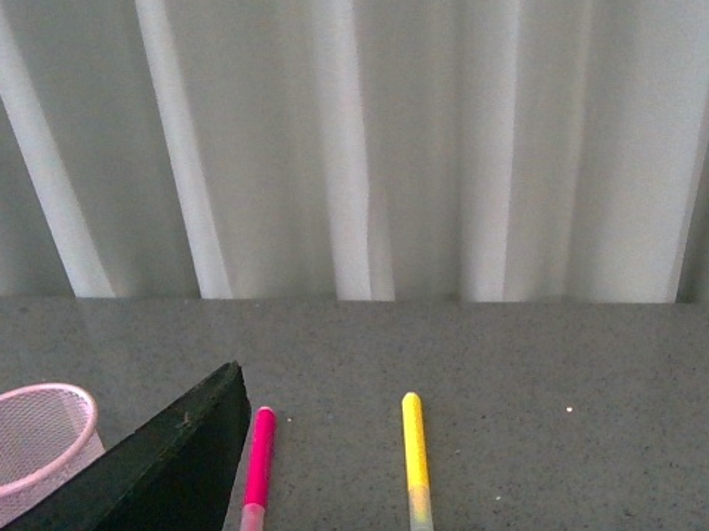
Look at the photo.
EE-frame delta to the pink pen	Left by 5.4in, down by 11.4in, forward by 8.2in.
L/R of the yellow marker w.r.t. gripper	Left.
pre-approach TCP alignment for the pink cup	Left by 11.1in, down by 9.2in.
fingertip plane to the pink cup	7.6in.
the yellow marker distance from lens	17.5in.
